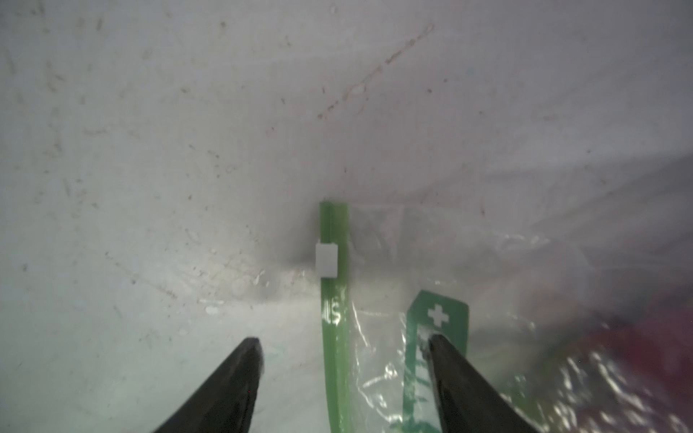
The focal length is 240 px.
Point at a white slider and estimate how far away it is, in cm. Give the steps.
Location: (327, 260)
Opposite edges: (326, 243), (326, 278)
Size in the image = 278 - 243 = 35 px
True size ≈ 1.7 cm
Distance = focal length * true size / size in the image = 240 * 1.7 / 35 = 11.7 cm
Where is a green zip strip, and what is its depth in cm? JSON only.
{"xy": [334, 359], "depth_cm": 13.1}
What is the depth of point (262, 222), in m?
0.107
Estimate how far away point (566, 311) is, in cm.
13.7
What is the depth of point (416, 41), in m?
0.093
